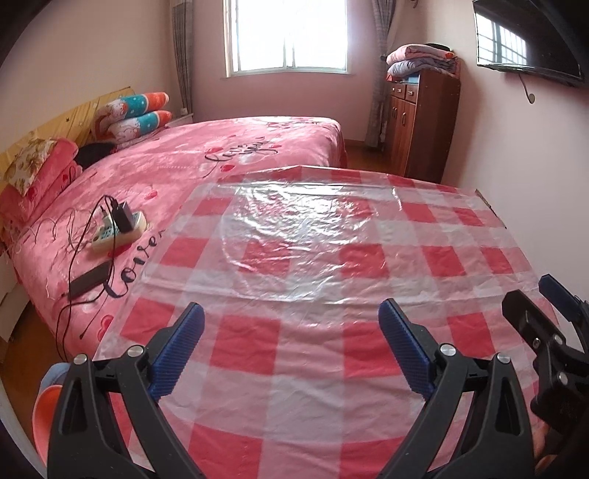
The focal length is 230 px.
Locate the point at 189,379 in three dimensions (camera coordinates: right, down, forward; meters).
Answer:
(-0.087, 0.119, 0.152)

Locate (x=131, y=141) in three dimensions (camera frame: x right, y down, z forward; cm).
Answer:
(-131.0, -81.3, 137.5)

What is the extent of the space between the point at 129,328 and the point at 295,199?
0.983ft

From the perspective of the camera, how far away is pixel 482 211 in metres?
0.33

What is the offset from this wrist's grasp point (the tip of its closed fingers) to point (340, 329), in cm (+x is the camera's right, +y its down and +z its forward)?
(4.5, 4.6, 6.0)

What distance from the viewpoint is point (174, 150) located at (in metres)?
0.99

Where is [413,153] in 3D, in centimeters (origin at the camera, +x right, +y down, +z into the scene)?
(84.1, -59.6, 130.7)

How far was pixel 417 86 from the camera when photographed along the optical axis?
101.8cm

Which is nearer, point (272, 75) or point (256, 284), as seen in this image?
point (256, 284)

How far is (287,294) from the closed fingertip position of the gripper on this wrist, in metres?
0.10

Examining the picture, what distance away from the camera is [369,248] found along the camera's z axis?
10.60 inches

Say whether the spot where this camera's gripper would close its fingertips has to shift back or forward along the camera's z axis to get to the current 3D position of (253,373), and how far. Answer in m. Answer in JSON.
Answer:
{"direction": "forward", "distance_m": 0.031}

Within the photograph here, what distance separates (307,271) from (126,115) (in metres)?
2.00

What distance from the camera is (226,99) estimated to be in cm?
230.3

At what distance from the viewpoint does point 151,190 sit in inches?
26.25

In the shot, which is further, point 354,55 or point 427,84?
point 354,55

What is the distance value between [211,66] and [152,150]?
6.169ft

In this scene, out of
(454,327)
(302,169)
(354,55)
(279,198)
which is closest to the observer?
(454,327)

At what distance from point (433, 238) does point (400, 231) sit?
54mm

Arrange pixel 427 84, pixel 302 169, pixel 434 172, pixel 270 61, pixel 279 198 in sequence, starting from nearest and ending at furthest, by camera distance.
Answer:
pixel 279 198 → pixel 302 169 → pixel 427 84 → pixel 434 172 → pixel 270 61

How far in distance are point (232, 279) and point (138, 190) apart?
70.4 cm

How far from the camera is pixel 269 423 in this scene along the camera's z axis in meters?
0.13

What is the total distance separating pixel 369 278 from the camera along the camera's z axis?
233 millimetres

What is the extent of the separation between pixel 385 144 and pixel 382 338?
2.31m

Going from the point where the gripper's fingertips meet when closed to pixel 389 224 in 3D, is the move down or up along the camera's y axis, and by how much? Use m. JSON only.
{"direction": "up", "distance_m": 0.058}

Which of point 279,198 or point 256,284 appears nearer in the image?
point 256,284

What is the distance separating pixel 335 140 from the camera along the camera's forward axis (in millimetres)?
1125
